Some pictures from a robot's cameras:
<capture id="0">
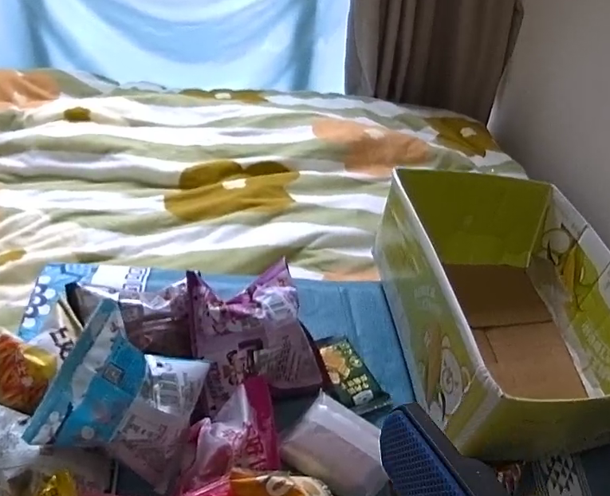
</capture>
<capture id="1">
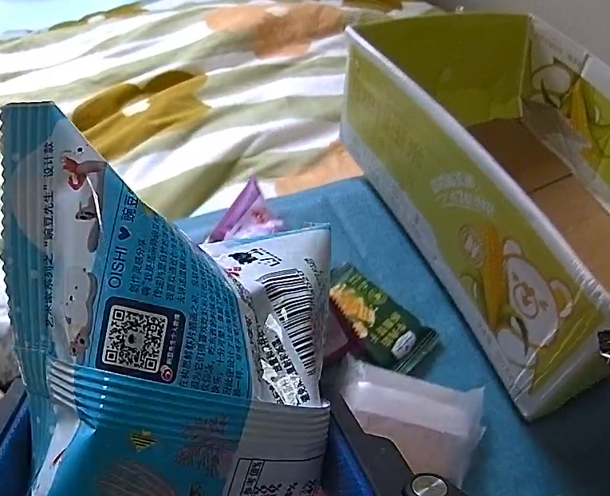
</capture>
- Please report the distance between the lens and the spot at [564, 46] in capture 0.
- 1157 millimeters
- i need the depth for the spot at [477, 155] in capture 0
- 1249 millimeters
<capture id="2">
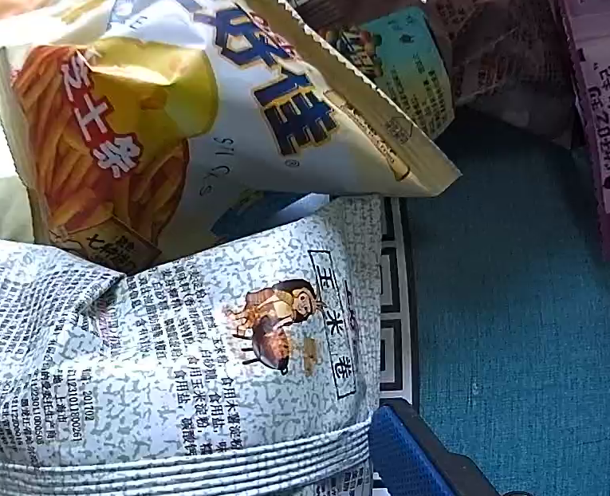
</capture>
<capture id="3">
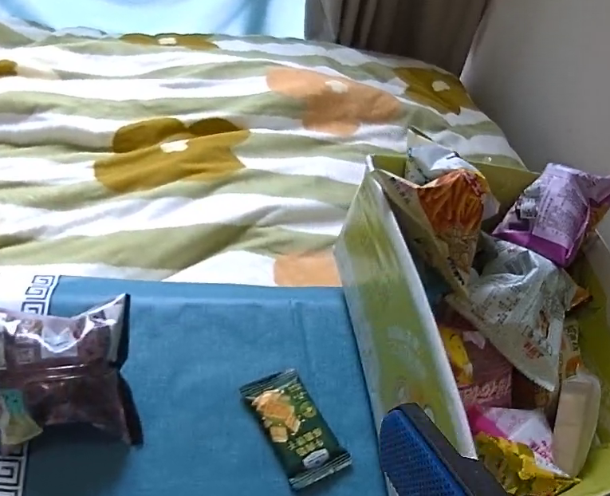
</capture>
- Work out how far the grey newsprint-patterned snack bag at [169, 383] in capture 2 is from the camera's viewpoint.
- 80 millimeters
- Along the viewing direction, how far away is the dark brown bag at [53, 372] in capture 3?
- 264 millimeters
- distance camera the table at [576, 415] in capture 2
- 133 millimeters
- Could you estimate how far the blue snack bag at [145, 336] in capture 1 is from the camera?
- 75 millimeters
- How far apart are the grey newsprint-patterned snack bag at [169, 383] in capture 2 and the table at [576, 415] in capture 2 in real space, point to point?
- 127 millimeters
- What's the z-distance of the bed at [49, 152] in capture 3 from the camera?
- 760 millimeters
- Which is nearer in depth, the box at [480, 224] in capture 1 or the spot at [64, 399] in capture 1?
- The spot at [64, 399] in capture 1
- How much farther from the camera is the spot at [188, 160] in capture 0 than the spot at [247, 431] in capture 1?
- 921 millimeters
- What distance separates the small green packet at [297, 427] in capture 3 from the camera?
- 345 millimeters
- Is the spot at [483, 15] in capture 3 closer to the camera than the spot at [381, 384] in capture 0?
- No
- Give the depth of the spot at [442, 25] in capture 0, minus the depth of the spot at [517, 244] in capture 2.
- 1280 millimeters
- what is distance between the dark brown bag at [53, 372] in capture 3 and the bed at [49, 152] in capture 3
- 623 millimeters
